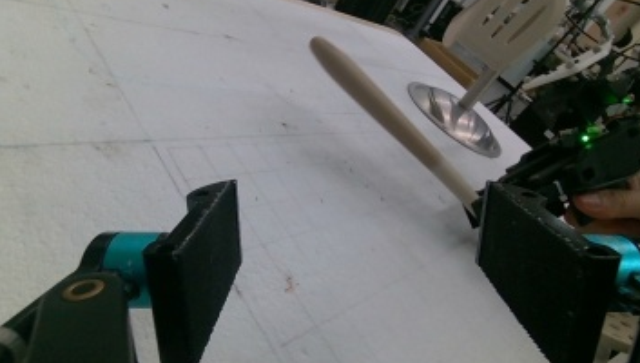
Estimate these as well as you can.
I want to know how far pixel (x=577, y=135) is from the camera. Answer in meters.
0.280
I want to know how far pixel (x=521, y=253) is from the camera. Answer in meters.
0.085
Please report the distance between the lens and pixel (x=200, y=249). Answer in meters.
0.077
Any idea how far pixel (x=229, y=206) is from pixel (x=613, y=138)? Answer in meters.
0.282
